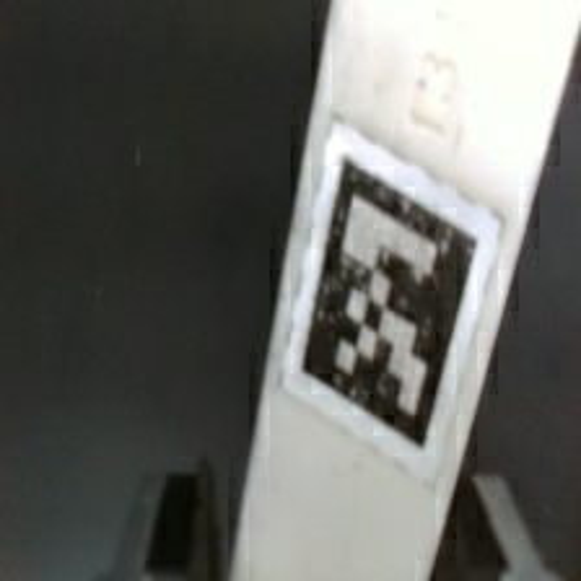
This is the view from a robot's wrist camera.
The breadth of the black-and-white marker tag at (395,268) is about 2.5 centimeters.
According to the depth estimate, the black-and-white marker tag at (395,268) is 6.0 centimeters from the camera.
